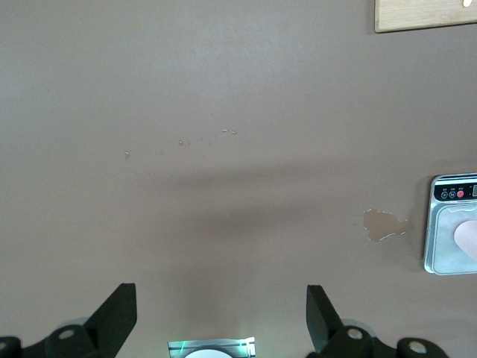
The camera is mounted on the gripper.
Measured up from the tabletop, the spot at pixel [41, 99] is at 0 mm.
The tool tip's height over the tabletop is 382 mm.
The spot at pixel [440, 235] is 30 mm above the tabletop.
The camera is 524 mm above the tabletop.
